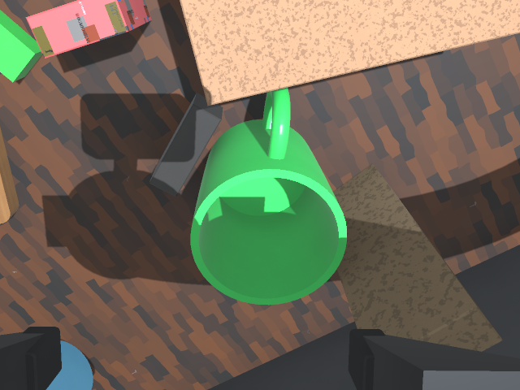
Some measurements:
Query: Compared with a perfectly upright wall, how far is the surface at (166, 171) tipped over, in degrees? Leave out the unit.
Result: 90
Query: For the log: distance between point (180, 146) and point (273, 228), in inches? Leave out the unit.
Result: 3.7
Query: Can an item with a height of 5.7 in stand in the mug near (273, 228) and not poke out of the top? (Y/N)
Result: N.
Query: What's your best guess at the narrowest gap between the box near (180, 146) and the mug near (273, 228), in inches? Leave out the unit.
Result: 0.3
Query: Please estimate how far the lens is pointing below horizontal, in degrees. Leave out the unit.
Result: 65
